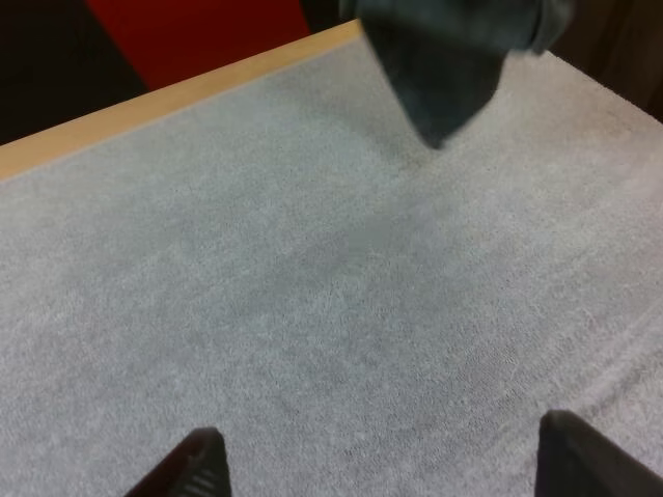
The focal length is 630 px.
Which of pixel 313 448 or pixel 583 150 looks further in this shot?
pixel 583 150

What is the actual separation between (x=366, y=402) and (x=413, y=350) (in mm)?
50

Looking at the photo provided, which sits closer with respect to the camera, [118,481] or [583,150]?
[118,481]

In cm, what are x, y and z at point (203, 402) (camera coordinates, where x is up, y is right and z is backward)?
(-9.9, -8.2, -40.8)

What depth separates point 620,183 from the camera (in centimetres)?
54.2

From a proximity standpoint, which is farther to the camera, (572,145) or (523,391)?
(572,145)

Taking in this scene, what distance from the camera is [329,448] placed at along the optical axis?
0.381 metres

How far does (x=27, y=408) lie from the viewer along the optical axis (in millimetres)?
394

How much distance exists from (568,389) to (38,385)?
34.1cm

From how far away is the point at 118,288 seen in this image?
447 mm

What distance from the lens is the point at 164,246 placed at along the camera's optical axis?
1.547 ft

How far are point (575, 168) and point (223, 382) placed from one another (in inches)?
13.67

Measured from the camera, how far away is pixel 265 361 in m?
0.422

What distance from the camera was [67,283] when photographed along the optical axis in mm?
444

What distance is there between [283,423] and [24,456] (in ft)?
0.506

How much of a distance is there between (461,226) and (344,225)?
0.298 ft

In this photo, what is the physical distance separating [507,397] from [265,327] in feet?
0.552

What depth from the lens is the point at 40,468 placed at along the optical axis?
1.240 feet

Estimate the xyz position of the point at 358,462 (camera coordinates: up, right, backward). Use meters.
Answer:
(-0.127, 0.016, -0.373)

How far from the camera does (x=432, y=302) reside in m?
0.444

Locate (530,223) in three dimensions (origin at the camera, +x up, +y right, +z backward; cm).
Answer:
(2.0, 15.9, -50.2)
